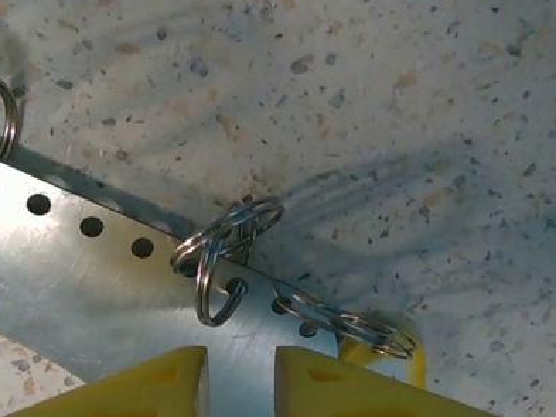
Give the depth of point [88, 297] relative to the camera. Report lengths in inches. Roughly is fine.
Roughly 4 in
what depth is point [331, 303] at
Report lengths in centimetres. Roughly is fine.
Roughly 12 cm
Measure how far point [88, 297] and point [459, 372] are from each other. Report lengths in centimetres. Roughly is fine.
Roughly 9 cm
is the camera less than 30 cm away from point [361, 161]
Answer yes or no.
Yes
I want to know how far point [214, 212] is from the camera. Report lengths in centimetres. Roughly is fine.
Roughly 11 cm
